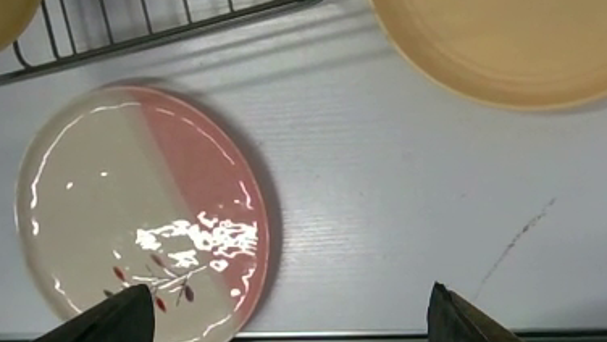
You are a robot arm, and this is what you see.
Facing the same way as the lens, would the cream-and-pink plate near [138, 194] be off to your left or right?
Left

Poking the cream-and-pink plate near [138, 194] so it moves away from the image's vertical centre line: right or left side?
Right

